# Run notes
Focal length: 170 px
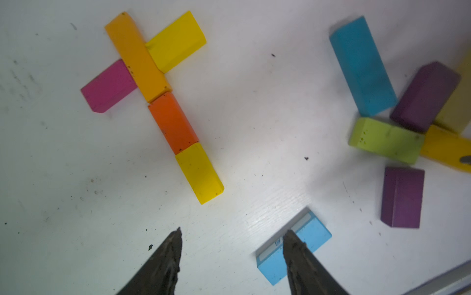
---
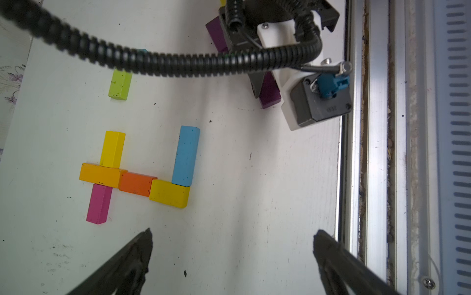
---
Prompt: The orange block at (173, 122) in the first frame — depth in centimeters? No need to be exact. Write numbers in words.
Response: Eighteen centimetres.

